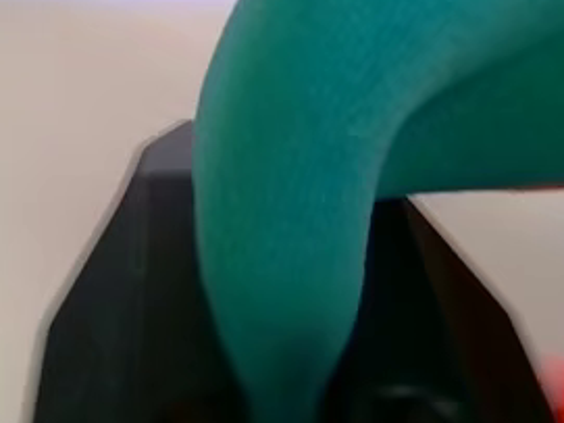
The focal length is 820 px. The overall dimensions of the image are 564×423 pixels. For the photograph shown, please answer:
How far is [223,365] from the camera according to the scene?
0.057 metres

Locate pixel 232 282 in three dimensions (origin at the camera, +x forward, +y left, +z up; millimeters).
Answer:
(60, 4, -5)

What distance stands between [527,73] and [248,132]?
0.024 meters

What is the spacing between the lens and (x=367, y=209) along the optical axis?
0.062 metres

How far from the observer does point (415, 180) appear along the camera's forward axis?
0.235ft

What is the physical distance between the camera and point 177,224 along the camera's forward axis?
0.217 ft

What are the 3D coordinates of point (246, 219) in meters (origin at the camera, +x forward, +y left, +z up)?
(0.059, 0.003, -0.001)

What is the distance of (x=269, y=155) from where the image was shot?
5.8cm

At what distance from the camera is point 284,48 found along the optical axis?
0.188 feet

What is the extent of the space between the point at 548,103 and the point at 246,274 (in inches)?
1.16

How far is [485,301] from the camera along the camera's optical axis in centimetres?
6.5

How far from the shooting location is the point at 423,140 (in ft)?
0.226

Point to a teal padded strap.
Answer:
(402, 126)
